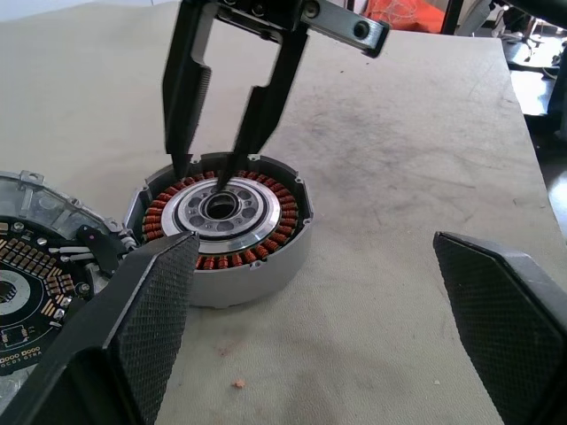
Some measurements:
Q: Which is closer to the camera if you compare the surface at x=184, y=253 and the spoked rotor at x=221, y=215?
(A) the surface at x=184, y=253
(B) the spoked rotor at x=221, y=215
A: A
Q: I want to know how far the surface at x=290, y=185 is from the camera.
(A) 7 centimeters
(B) 5 centimeters
(C) 17 centimeters
(D) 11 centimeters
A: C
Q: how far away is the surface at x=370, y=251 from the camera in this shot
(A) 4 centimeters
(B) 8 centimeters
(C) 17 centimeters
A: C
Q: Let me know the depth of the surface at x=180, y=141.
(A) 33 centimeters
(B) 15 centimeters
(C) 70 centimeters
A: B
Q: Is the surface at x=246, y=207 more remote from the camera than the surface at x=313, y=370?
(A) No
(B) Yes
A: B
